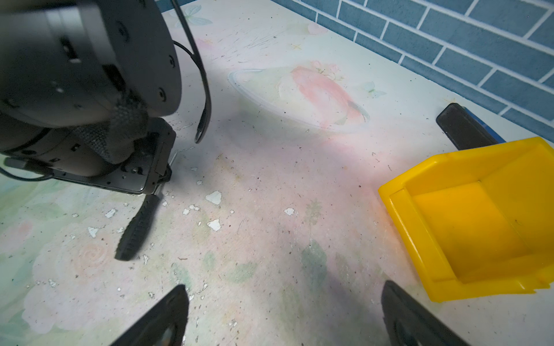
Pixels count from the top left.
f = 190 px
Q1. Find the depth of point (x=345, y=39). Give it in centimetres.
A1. The depth is 47.5 centimetres.

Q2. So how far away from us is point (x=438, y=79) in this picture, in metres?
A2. About 0.424 metres from the camera.

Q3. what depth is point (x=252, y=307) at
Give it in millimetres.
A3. 204 millimetres.

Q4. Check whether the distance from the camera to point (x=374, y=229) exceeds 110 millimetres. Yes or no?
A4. Yes.

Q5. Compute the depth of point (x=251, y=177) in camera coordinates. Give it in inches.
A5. Its depth is about 10.9 inches.

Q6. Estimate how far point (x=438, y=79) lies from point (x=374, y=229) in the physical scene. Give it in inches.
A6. It's about 15.3 inches.

